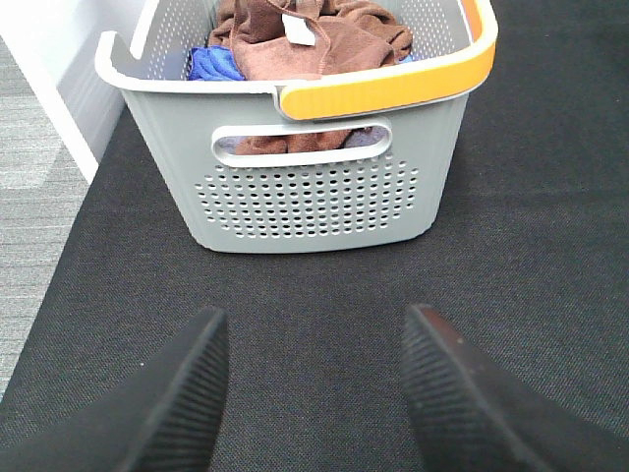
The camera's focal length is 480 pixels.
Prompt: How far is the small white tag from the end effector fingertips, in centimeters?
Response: Around 40.5 cm to the small white tag.

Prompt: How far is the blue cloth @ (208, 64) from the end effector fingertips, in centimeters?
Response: Around 43.6 cm to the blue cloth.

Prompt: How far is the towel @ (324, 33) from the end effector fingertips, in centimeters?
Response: Around 41.4 cm to the towel.

